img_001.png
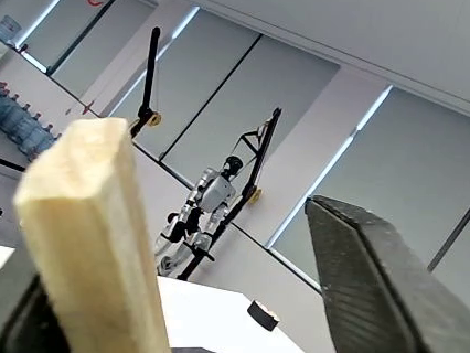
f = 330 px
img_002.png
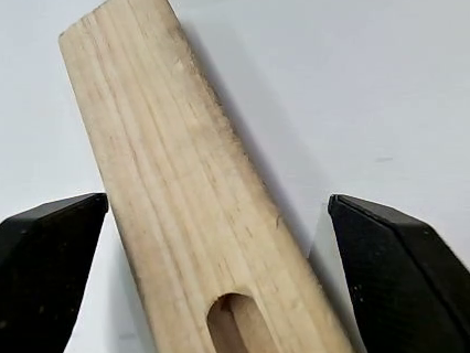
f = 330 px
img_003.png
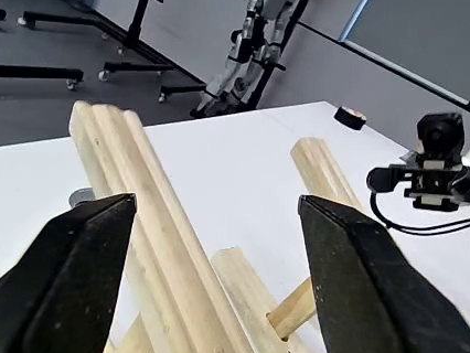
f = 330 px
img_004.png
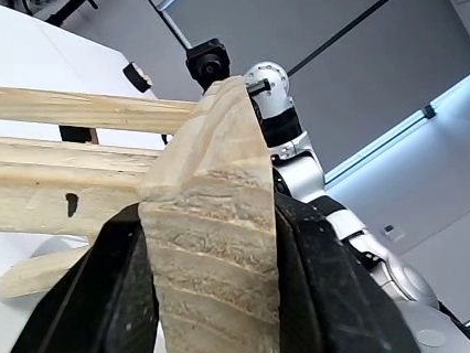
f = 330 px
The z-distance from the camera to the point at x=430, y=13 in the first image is 85 inches.
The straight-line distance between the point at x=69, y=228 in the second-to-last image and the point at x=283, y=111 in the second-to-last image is 40 inches.
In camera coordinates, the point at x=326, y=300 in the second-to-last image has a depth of 3 inches.
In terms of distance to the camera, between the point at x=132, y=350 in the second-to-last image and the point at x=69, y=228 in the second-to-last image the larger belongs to the point at x=132, y=350 in the second-to-last image.
